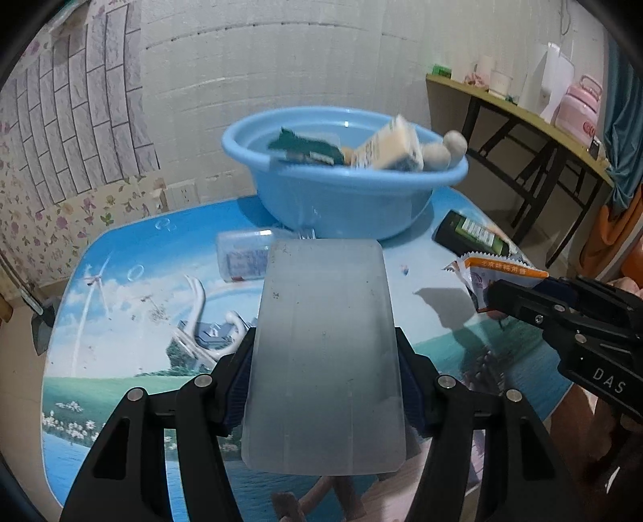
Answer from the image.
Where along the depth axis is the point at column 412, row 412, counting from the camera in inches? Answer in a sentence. I'd say 2.9 inches.
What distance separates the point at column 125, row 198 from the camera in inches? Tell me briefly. Somewhere near 24.2 inches.
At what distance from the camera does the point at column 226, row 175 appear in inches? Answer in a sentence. The depth is 27.9 inches.
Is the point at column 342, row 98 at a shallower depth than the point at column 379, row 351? no
